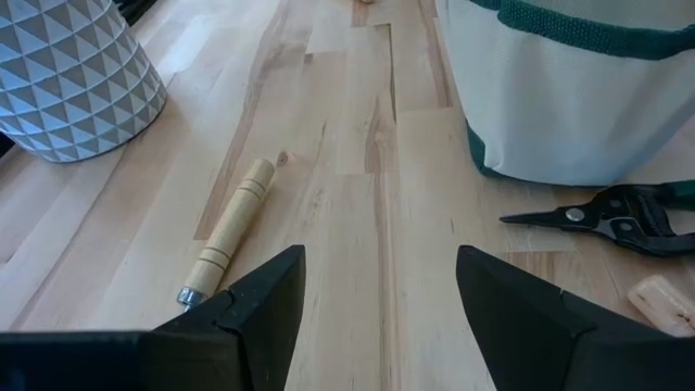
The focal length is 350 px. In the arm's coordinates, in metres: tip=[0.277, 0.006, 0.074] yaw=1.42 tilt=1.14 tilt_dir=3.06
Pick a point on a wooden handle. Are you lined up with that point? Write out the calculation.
Wooden handle: at (203, 278)
Spot straight below the gripper: (396, 352)
Gap right in the image ~ -0.098 m
Gap up in the image ~ 0.038 m
Image right, in the arm's axes = (cos(yaw), sin(yaw)) = (cos(1.42), sin(1.42)) = (0.150, 0.989)
Image up, in the arm's axes = (-sin(yaw), cos(yaw)) = (-0.989, 0.150)
Move = gap right * image right + gap up * image up = -0.098 * (0.150, 0.989) + 0.038 * (-0.989, 0.150) = (-0.052, -0.091) m
New position = tip + move = (0.277, 0.006) + (-0.052, -0.091) = (0.225, -0.085) m
Length of the move = sqrt((-0.052)**2 + (-0.091)**2) = 0.105 m
Lined up (within 0.02 m)? 0.105 >= 0.02, so no
